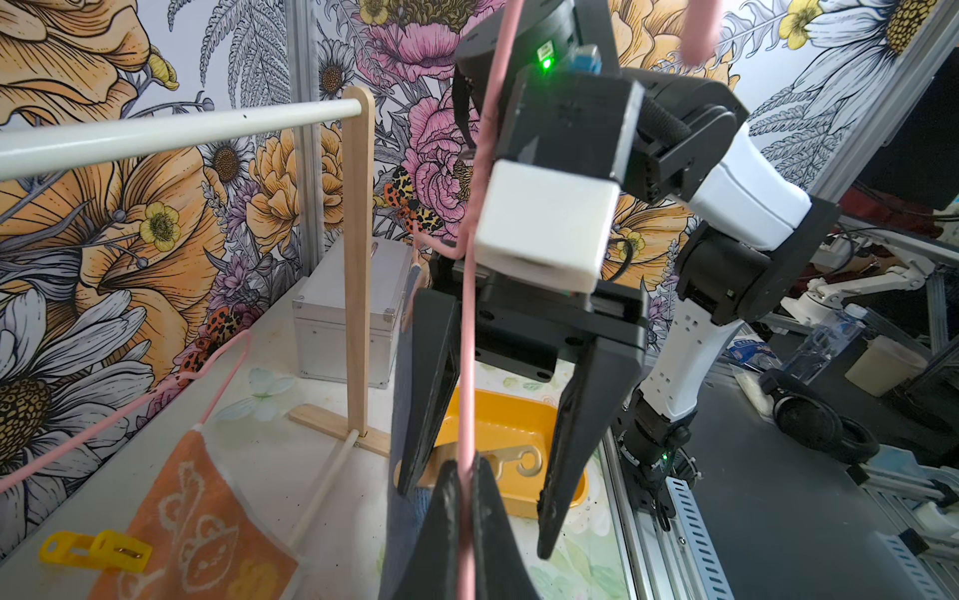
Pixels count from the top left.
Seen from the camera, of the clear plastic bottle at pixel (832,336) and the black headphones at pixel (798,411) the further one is the clear plastic bottle.
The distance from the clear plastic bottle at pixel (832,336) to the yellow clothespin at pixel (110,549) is 127.0 centimetres.
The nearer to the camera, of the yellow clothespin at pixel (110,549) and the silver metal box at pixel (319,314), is the yellow clothespin.
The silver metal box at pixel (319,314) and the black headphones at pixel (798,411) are 98.1 centimetres apart.
